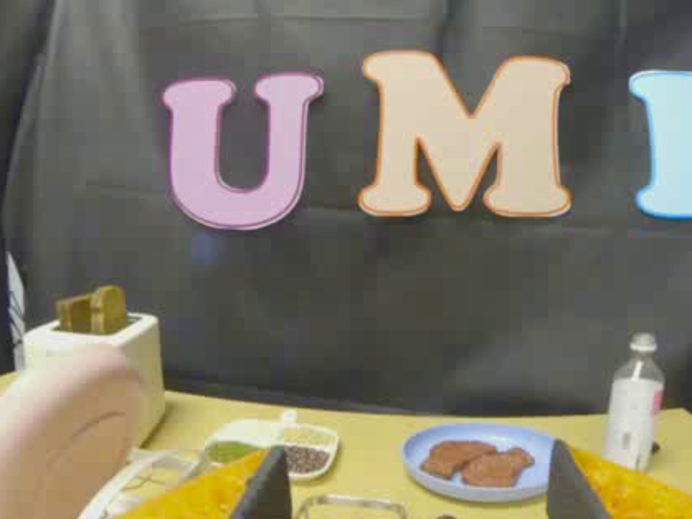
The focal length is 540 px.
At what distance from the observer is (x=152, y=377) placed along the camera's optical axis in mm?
701

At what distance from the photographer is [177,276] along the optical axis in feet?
3.277

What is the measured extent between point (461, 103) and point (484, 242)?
284mm

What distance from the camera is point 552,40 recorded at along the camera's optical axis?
861mm

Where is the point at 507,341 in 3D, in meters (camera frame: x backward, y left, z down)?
(-0.880, -0.271, 0.162)

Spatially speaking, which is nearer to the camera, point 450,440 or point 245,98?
point 450,440

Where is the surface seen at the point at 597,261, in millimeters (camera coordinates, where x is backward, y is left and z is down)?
(-845, -422, 7)

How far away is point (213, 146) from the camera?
98.7 cm

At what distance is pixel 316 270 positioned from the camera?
0.951 meters

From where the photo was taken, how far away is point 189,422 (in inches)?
28.69

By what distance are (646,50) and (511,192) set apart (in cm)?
42.1

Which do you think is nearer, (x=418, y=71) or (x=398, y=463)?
(x=398, y=463)

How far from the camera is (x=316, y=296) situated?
0.951 metres

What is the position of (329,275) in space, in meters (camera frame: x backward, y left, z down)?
(-0.946, 0.030, 0.032)

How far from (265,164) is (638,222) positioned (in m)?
0.674

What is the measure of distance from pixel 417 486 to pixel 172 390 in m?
0.612

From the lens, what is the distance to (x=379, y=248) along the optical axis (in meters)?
0.928

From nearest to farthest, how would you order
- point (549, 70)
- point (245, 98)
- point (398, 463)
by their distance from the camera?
point (398, 463) < point (549, 70) < point (245, 98)

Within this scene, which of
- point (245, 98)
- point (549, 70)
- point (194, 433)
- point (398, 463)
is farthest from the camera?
point (245, 98)

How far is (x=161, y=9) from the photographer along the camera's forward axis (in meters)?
1.013

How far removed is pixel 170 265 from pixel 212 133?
0.970 ft

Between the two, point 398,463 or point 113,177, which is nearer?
point 398,463

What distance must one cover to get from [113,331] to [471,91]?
72.6 cm
